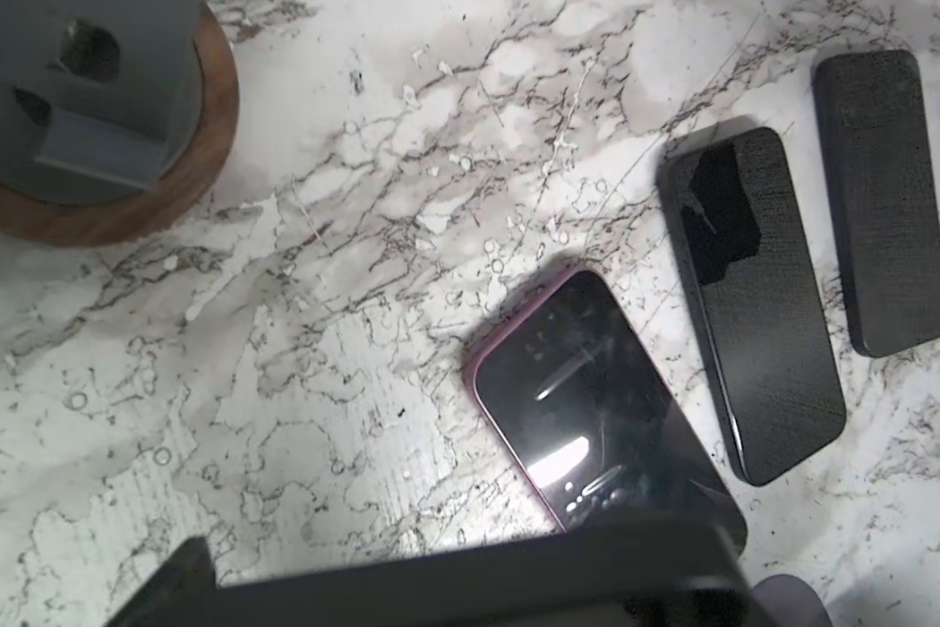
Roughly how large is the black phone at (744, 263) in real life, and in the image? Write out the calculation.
Actual size ≈ 14.3 cm
Edges: (714, 144), (796, 464)
Size in the image = √((796 - 714)² + (464 - 144)²) = 330 px
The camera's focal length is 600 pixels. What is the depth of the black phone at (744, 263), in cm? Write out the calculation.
Depth = focal length · actual size / size in the image = 600 · 14.3 / 330 = 26.0 cm
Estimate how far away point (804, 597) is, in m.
0.280
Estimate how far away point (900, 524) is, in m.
0.308
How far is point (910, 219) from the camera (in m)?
0.313
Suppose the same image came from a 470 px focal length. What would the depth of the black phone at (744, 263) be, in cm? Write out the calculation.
Depth = focal length · actual size / size in the image = 470 · 14.3 / 330 = 20.4 cm
